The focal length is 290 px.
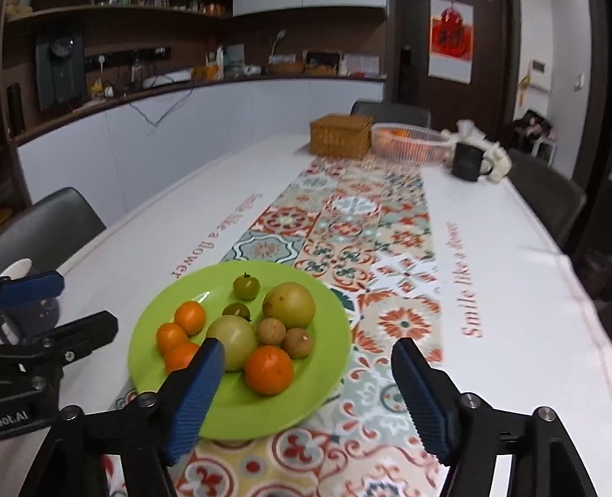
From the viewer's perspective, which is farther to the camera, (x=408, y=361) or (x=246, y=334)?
(x=246, y=334)

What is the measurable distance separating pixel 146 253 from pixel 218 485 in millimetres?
358

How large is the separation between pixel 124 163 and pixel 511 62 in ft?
7.89

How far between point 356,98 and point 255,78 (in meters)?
0.68

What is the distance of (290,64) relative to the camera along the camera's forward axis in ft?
5.54

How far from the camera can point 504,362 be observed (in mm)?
238

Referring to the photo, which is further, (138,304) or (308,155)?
(308,155)

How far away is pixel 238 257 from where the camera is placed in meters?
0.40

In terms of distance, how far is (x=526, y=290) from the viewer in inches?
12.96

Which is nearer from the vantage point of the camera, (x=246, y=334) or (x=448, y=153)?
(x=246, y=334)

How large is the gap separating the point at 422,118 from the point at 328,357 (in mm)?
1193

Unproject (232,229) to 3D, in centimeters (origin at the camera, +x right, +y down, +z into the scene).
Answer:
(-11.8, -3.1, 46.2)

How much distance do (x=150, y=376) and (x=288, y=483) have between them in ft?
0.49

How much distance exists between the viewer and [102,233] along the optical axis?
46.3 cm

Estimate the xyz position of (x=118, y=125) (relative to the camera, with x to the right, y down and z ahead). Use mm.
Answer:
(-727, -490, 889)

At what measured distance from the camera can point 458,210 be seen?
0.53 metres

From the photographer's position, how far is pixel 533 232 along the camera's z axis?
0.47m

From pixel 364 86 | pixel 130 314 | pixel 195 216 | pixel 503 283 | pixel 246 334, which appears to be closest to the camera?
pixel 246 334

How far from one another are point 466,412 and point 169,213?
565 mm

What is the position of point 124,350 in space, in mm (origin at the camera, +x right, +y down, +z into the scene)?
(-196, 107, 255)

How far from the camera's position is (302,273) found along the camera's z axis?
13.10 inches

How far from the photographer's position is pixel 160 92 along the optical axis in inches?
40.91

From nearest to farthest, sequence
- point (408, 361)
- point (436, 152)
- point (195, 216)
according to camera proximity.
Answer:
point (408, 361) < point (195, 216) < point (436, 152)
